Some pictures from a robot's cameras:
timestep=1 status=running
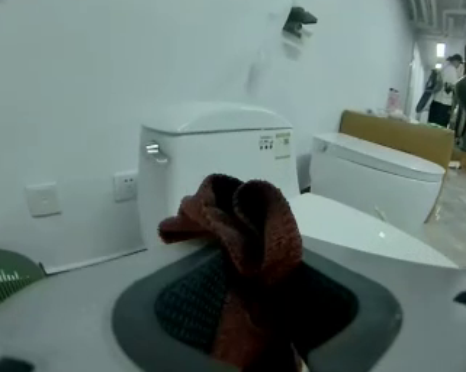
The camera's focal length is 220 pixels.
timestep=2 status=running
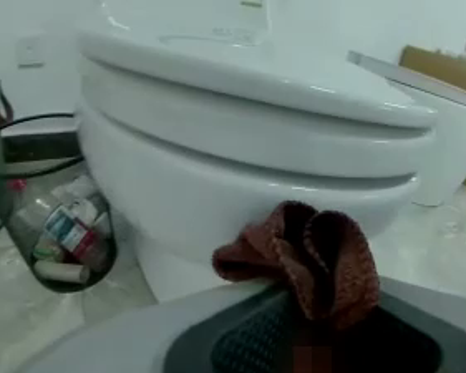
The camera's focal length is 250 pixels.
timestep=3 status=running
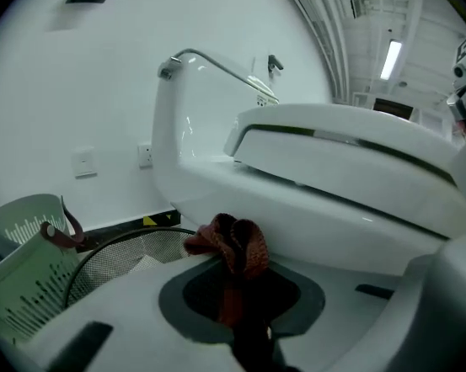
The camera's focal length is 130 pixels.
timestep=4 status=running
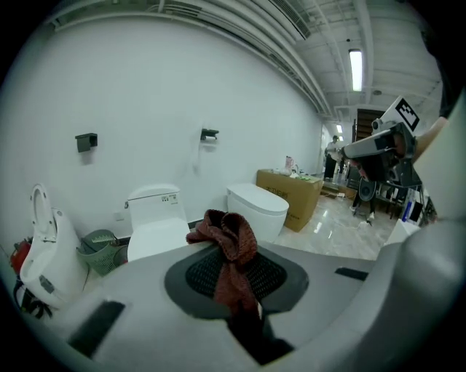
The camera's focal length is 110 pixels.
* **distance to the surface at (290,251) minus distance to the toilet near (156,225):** -51.0 cm
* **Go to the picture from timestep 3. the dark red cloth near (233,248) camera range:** 9.3 cm
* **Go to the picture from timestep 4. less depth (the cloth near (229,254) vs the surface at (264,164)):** The cloth near (229,254)
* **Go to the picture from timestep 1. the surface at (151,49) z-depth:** 55.3 cm
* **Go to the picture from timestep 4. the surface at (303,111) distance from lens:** 214.2 cm
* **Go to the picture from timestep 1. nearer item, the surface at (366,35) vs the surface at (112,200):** The surface at (112,200)
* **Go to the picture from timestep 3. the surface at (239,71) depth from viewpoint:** 27.7 cm
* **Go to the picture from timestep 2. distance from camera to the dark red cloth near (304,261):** 9.8 cm
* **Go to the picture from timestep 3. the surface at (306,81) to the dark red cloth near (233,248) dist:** 202.0 cm
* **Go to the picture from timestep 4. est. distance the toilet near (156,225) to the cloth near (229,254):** 72.0 cm
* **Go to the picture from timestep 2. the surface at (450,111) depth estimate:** 57.8 cm
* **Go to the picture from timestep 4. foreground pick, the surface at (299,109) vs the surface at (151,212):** The surface at (151,212)
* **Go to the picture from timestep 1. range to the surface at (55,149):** 51.6 cm
